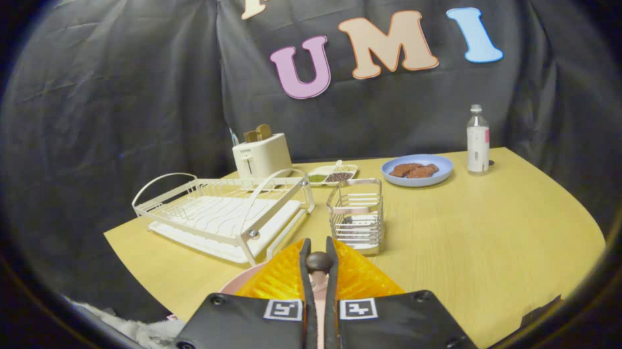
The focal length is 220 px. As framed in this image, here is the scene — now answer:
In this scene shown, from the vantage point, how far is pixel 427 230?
314mm

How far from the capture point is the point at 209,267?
31.5 centimetres

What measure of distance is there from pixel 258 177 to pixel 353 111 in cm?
48.1

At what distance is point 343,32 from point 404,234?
2.835 ft

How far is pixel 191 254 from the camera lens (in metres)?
0.350

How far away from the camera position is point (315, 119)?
0.909 m

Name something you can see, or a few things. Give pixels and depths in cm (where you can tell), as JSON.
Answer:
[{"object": "spoon", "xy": [320, 262], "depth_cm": 11.2}, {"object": "pink plate", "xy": [237, 285]}]

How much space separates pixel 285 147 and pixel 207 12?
1.143 metres

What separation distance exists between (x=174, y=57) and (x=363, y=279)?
1203 mm

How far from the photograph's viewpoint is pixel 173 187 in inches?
33.78

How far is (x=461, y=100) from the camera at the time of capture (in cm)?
60.2

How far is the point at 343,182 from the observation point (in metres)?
0.368

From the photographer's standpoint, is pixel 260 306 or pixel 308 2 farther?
pixel 308 2

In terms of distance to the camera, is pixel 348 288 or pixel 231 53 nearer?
pixel 348 288

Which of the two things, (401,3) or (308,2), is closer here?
(401,3)

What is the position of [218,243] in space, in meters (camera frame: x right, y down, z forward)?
(-0.174, 0.152, 0.367)

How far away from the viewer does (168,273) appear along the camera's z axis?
0.945 feet

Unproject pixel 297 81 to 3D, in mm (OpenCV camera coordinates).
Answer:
(-64, -469, 880)
